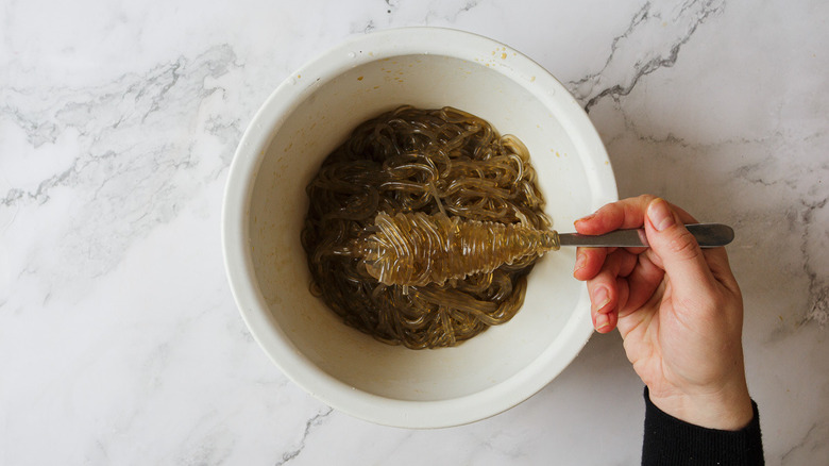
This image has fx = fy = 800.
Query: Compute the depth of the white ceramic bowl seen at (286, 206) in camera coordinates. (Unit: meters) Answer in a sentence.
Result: It's 0.577m away.
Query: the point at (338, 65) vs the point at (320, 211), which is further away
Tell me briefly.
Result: Looks like the point at (320, 211).
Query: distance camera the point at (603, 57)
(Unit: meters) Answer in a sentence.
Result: That's 0.632m.
